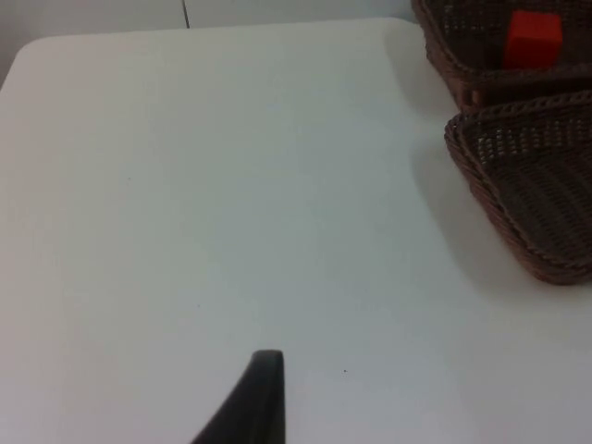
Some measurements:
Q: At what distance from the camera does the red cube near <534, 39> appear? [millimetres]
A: 590 mm
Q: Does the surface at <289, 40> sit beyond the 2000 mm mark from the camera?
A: no
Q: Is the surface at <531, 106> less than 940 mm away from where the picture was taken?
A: yes
